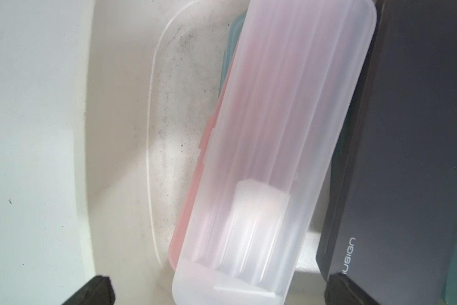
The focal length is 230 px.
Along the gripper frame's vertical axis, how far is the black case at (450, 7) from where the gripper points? up: 10.1 cm
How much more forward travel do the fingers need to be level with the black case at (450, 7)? around 9.4 cm
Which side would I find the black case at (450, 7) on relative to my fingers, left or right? right
